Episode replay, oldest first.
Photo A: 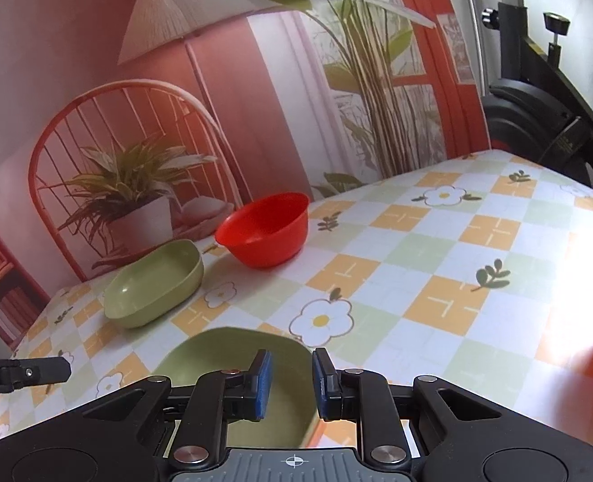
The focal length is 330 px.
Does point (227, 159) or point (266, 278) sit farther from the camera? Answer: point (227, 159)
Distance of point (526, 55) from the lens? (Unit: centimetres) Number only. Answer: 47.7
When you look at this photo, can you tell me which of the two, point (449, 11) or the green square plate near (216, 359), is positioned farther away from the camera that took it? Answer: point (449, 11)
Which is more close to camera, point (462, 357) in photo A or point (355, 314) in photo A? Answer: point (462, 357) in photo A
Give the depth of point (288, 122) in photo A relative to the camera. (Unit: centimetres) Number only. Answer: 57.3
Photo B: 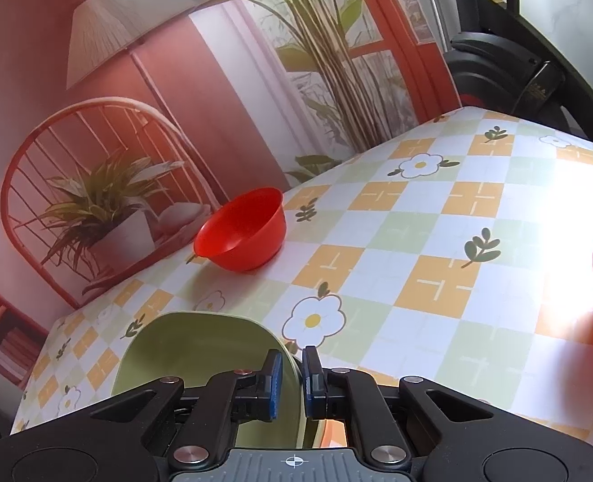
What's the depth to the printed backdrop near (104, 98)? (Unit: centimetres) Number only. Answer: 44.7
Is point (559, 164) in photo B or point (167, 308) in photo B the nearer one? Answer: point (559, 164) in photo B
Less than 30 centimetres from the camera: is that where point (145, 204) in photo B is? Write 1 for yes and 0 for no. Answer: 0
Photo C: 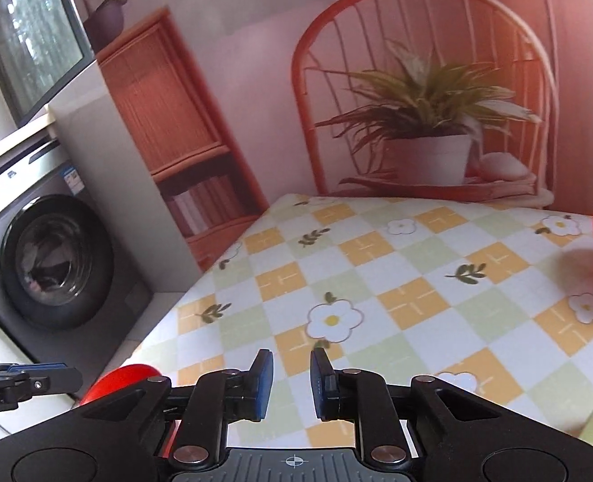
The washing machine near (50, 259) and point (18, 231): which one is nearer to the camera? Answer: point (18, 231)
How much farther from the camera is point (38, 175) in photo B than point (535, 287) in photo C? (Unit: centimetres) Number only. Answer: 18.5
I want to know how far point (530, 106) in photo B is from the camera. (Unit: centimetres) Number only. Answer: 47.5
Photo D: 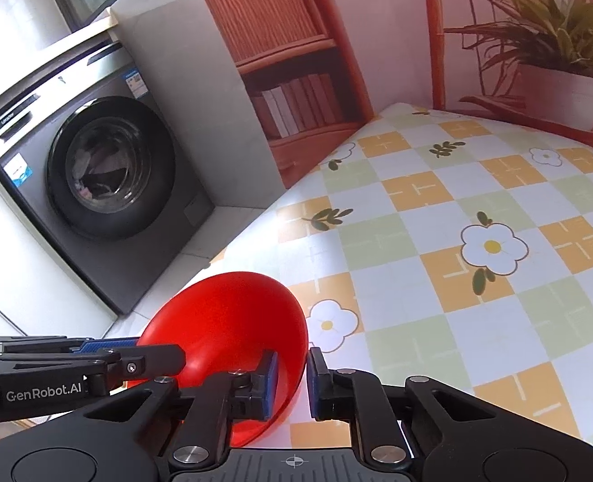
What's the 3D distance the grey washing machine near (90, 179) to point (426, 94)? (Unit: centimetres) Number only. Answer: 108.1
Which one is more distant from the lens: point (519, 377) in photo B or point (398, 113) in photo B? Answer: point (398, 113) in photo B
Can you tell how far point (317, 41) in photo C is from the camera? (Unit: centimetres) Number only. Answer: 42.3
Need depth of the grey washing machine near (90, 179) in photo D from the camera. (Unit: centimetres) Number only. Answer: 102.2
